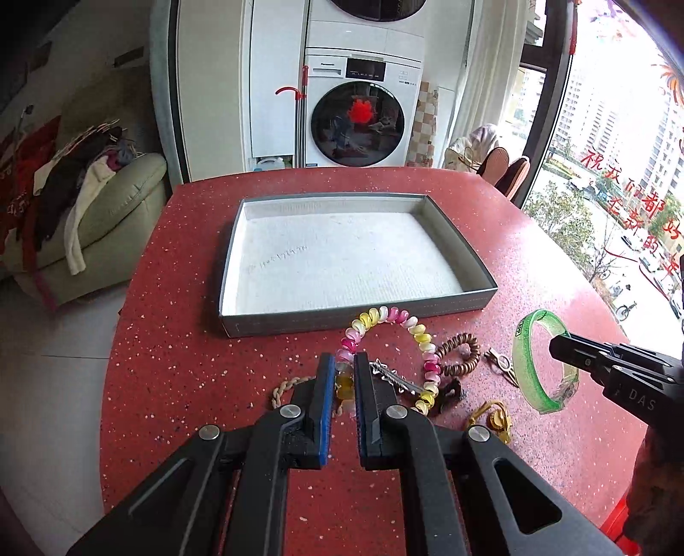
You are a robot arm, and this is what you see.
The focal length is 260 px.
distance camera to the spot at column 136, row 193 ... 628mm.
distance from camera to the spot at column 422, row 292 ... 296mm.
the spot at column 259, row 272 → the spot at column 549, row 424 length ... 370mm.
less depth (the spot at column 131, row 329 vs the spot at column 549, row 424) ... The spot at column 549, row 424.
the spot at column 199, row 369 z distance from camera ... 212mm.
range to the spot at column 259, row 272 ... 295mm.
